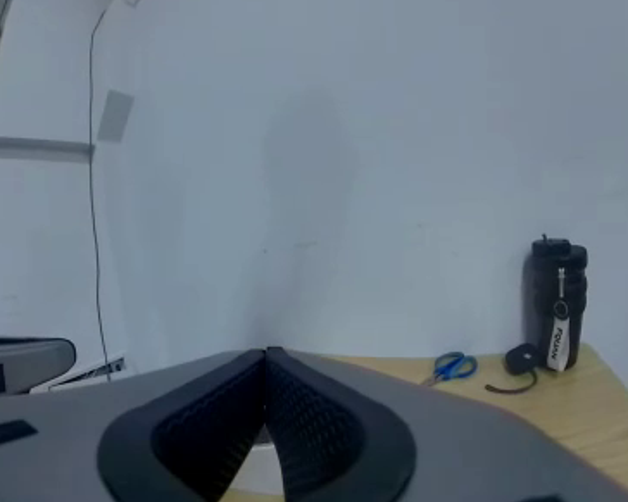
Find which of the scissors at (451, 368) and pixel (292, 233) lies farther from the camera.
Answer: Pixel (292, 233)
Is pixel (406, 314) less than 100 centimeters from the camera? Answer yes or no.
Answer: Yes
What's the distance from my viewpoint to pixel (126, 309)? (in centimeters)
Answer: 77.5 centimeters
